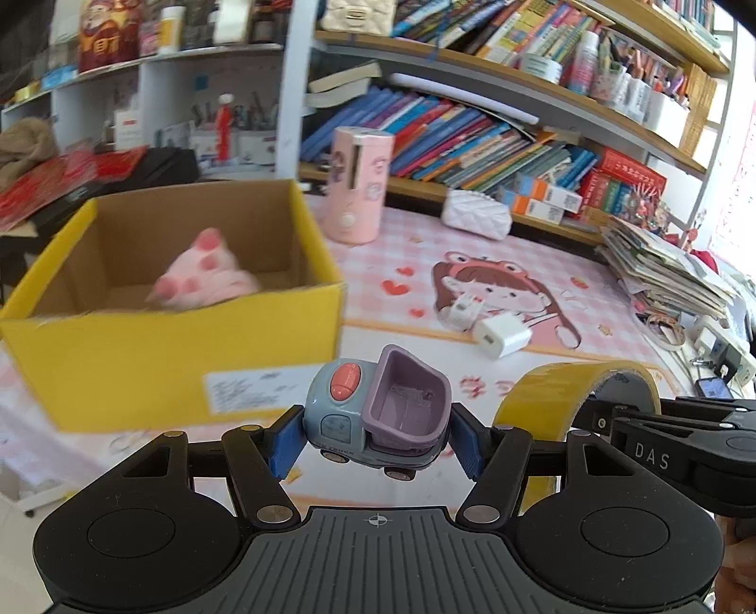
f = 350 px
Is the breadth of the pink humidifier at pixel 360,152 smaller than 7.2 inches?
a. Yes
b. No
a
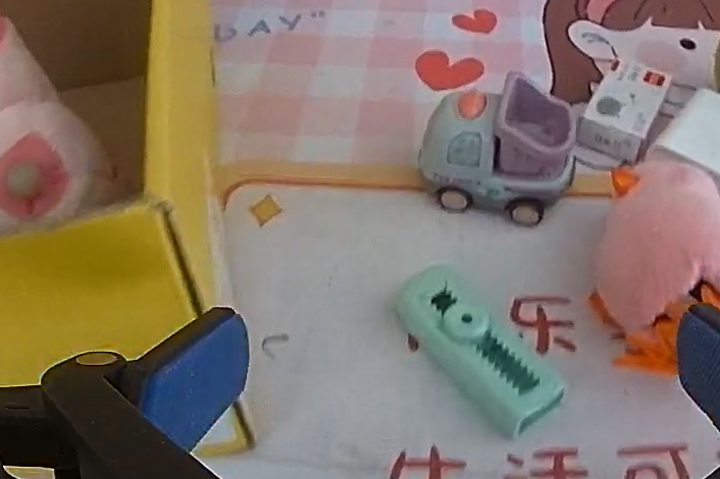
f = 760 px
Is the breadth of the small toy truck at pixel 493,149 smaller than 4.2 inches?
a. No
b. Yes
b
